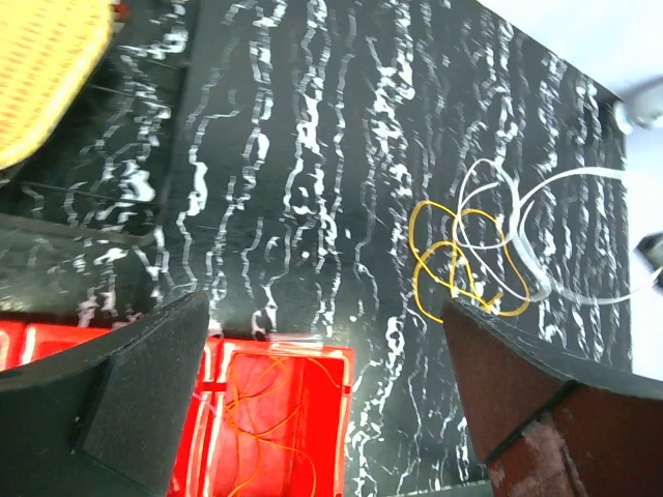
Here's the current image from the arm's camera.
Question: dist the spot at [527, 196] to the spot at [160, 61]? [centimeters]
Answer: 54.4 centimeters.

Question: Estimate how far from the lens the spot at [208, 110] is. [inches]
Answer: 15.4 inches.

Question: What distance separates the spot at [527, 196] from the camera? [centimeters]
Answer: 63.4 centimeters.

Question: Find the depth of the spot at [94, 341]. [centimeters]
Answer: 9.4 centimeters.

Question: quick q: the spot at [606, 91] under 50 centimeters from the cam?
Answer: No.

